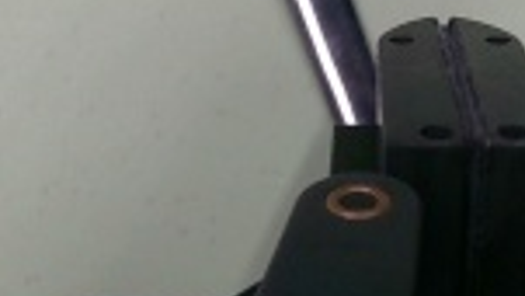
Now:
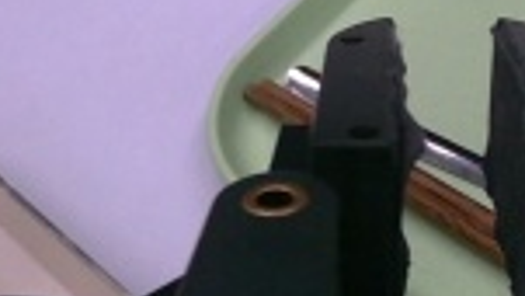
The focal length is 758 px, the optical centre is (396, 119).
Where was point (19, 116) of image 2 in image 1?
out of view
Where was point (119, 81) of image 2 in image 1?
out of view
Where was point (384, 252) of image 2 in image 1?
on the gripper
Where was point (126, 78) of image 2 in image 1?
out of view
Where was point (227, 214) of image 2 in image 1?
on the gripper
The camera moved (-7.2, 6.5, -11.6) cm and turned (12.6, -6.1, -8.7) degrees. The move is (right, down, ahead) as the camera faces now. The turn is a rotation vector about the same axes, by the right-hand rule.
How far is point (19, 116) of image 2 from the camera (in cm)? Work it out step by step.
In image 1: out of view, so can't triangulate
Depth by eye ≈ 22.4 cm
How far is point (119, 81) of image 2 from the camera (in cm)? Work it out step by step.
In image 1: out of view, so can't triangulate
Depth by eye ≈ 22.9 cm
